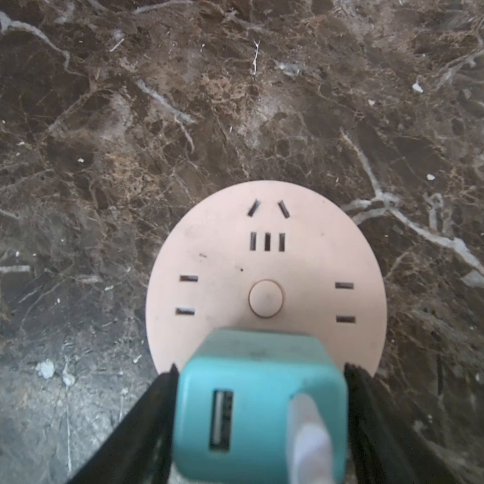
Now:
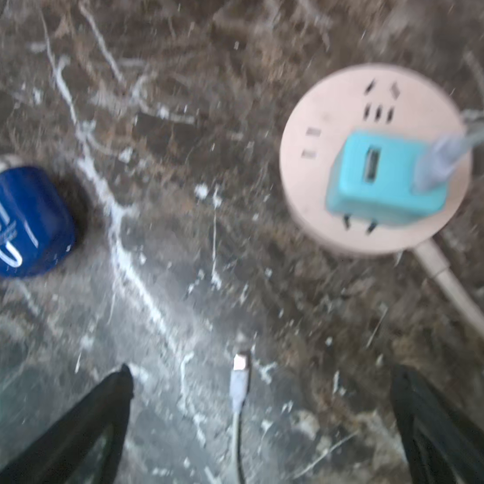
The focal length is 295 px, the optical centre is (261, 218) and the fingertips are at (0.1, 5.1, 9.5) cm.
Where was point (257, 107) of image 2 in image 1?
[113, 235]
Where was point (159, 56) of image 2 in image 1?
out of view
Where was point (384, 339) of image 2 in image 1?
out of view
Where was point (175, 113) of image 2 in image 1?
[3, 262]
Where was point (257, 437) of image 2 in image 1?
out of view
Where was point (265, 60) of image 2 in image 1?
[119, 173]
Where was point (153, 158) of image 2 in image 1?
out of view
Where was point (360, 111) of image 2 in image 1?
[245, 242]
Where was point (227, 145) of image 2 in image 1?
[78, 294]
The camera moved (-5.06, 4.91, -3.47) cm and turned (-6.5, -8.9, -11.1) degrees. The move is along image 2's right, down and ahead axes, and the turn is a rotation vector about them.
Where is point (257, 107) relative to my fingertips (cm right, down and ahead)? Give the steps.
Same point in image 1: (113, 235)
Lens distortion: small
With the camera's turn undone = (113, 235) rotated by (6.5, 8.9, 11.1) degrees = (168, 179)
Parallax in x = 168 - 257 = -89 px
Pixels from centre = 168 - 261 = -93 px
Depth = (focal length * move right - pixels from centre * move ahead) / parallax = (295 * (-5.06) - (-93) * (-3.47)) / (-89) = (-1492.7 - 322.71) / (-89) = -1815.41 / (-89) = 20.4 cm
Right of the camera ≈ -0.3 cm
Down from the camera ≈ -7.1 cm
Offset = (right, down, depth) - fingertips = (-0.3, -7.1, 20.4) - (0.1, 5.1, 9.5) = (-0.4, -12.2, 10.9) cm
Between the fingers? no
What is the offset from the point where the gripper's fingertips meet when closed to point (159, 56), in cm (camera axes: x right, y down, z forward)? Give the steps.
Same point in image 1: out of view, so can't triangulate
Estimated depth ≈ 22.4 cm
Right of the camera ≈ -7.7 cm
Down from the camera ≈ -11.5 cm
Offset = (right, down, depth) - fingertips = (-7.7, -11.5, 22.4) - (0.1, 5.1, 9.5) = (-7.8, -16.6, 12.9) cm
Between the fingers? no
